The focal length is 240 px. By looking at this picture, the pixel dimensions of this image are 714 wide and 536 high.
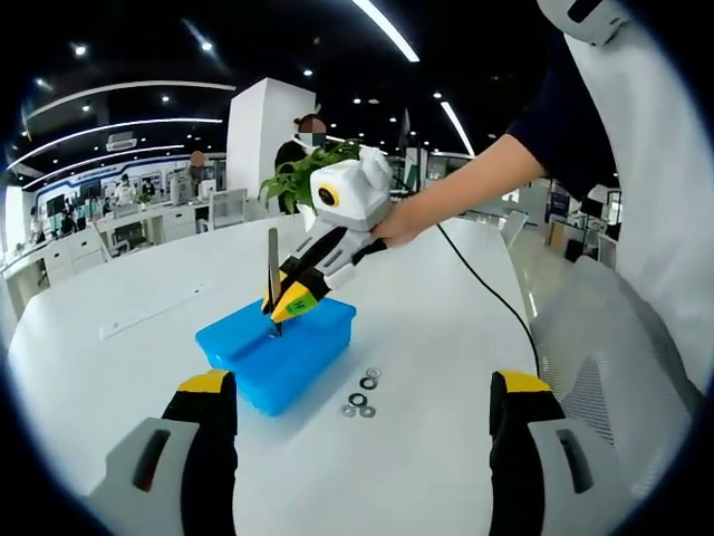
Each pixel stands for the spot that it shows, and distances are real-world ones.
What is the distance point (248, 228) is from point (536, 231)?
6136 mm

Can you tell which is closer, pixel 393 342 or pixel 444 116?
pixel 393 342

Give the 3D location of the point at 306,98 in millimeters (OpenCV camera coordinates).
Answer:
(-893, -2742, 3017)

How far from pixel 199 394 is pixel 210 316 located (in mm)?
313

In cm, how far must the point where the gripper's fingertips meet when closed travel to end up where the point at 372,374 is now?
15.0

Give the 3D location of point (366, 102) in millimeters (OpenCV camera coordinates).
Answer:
(95, -3167, 3685)

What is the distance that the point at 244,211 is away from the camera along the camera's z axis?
240.6 centimetres

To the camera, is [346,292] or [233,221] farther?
[233,221]

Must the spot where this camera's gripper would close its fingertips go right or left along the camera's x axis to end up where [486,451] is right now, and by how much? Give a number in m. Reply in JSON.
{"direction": "right", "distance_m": 0.111}

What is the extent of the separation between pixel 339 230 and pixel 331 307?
0.096 meters

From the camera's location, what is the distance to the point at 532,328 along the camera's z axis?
33.2 cm

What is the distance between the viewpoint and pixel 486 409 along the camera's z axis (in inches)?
7.58

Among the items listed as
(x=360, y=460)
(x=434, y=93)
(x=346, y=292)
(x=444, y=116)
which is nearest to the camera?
(x=360, y=460)

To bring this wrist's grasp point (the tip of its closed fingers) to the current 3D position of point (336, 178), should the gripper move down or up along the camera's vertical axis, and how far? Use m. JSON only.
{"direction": "up", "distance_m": 0.145}

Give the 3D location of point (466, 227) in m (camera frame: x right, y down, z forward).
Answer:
(0.630, -0.246, 1.296)

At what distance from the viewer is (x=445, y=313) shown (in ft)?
1.262

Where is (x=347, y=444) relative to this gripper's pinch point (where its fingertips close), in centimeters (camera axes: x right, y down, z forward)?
(-1.6, 9.5, 4.7)

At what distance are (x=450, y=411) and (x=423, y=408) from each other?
1.14 inches

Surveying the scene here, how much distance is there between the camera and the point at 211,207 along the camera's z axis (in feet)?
6.683

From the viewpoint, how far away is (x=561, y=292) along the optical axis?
0.964 ft

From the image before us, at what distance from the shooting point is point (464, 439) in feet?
0.530

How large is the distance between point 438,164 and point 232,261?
5.748 m

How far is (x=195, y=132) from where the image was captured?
3.890m

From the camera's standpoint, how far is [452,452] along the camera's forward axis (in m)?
0.150

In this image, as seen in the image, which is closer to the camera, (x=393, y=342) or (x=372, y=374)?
(x=372, y=374)

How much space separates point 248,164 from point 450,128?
4.292 meters

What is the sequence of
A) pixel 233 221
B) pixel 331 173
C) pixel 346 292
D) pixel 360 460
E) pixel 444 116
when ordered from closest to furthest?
pixel 360 460 < pixel 331 173 < pixel 346 292 < pixel 233 221 < pixel 444 116
